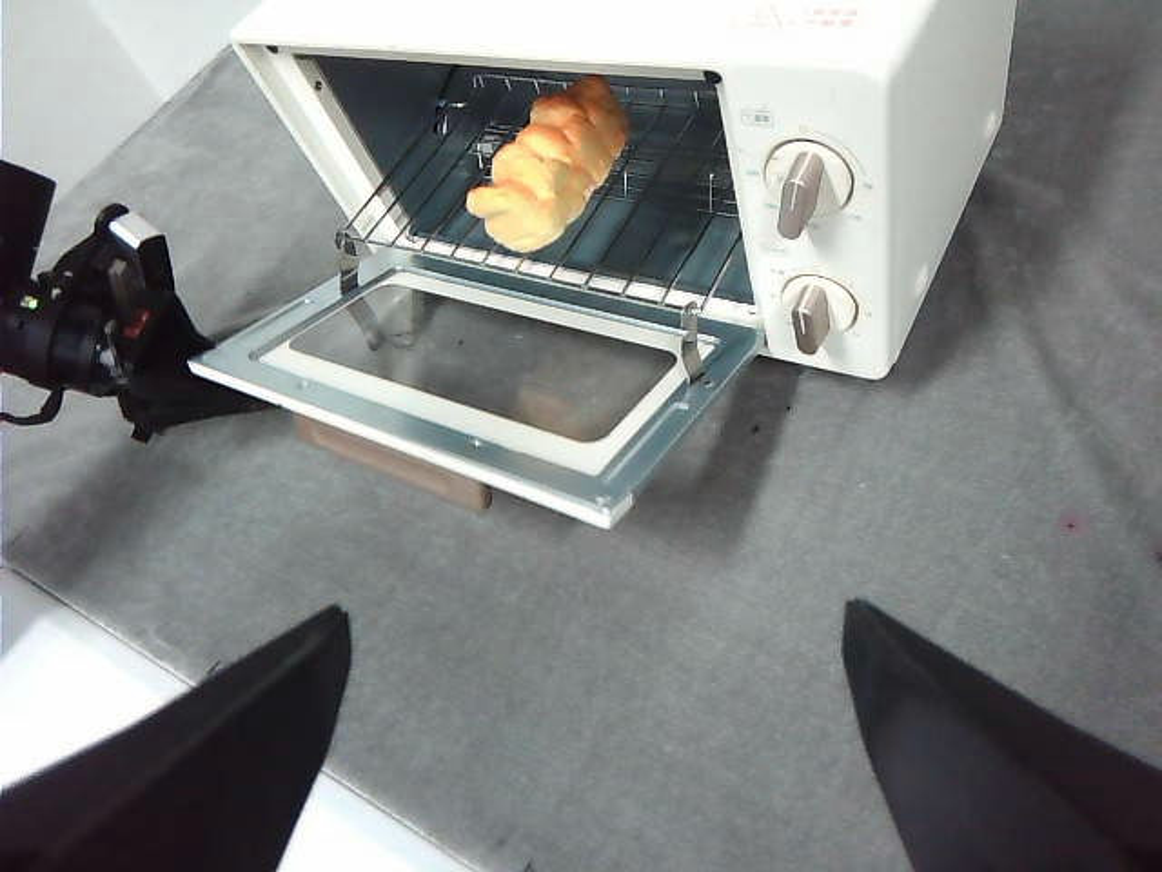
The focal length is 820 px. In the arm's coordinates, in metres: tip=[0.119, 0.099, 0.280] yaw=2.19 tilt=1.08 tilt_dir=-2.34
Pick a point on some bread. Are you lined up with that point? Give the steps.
Bread: pixel (547, 173)
Spot straight below the gripper: below the image
Offset right in the image ≈ -0.068 m
Offset up in the image ≈ 0.320 m
Image right, in the arm's axes = (cos(yaw), sin(yaw)) = (cos(2.19), sin(2.19)) = (-0.580, 0.814)
Image up, in the arm's axes = (-sin(yaw), cos(yaw)) = (-0.814, -0.580)
Move = offset right × image right + offset up × image up = -0.068 × (-0.580, 0.814) + 0.320 × (-0.814, -0.580) = (-0.221, -0.241) m
New position = tip + move = (0.119, 0.099) + (-0.221, -0.241) = (-0.102, -0.142) m
Distance to move = √((-0.221)² + (-0.241)²) = 0.327 m
Lined up (within 0.02 m)? 0.327 ≥ 0.02, so no
